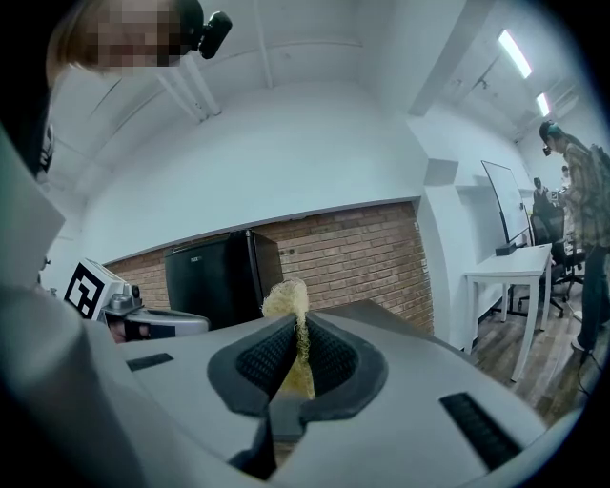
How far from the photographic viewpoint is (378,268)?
984 millimetres

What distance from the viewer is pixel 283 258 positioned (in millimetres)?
1018

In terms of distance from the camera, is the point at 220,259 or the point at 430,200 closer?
the point at 220,259

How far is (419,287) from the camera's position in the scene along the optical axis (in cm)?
94.3

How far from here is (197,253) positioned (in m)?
0.431

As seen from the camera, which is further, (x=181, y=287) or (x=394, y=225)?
(x=394, y=225)

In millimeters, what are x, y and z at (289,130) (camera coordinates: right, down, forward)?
(-118, -935, 1033)

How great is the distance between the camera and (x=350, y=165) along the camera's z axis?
3.169 ft

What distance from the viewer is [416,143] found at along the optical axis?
2.601ft

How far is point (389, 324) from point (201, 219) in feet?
4.332

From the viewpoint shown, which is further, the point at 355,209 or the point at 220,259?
the point at 355,209

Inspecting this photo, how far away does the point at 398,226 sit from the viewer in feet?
3.380

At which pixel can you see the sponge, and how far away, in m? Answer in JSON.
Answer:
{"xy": [290, 297], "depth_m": 0.114}

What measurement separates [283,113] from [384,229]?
1363 millimetres

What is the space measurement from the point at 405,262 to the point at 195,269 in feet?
4.269

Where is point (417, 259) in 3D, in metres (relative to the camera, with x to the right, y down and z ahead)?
(0.931, 0.154, 0.980)

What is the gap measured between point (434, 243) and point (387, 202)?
0.488 meters

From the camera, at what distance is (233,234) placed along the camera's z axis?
0.439 meters
